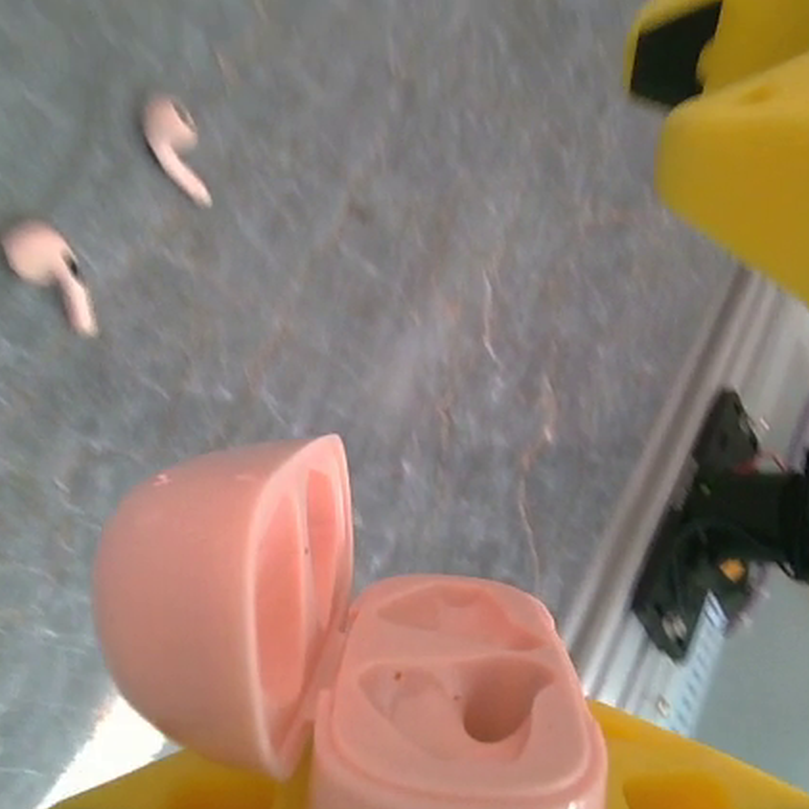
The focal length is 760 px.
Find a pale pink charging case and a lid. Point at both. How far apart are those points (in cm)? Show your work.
Pale pink charging case: pixel (432, 693), depth ≈ 6.3 cm
Lid: pixel (223, 564), depth ≈ 5.1 cm
Offset in the image plane ≈ 1.9 cm
Depth offset = 6.3 - 5.1 = 1.2 cm
Straight-line distance = √(offset in the image plane² + depth offset²) = √(1.9² + 1.2²) = 2.2 cm
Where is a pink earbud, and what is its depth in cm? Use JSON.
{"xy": [167, 123], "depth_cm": 24.2}
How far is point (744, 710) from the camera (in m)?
0.564
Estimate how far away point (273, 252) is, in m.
0.283
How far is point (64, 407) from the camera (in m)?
0.228
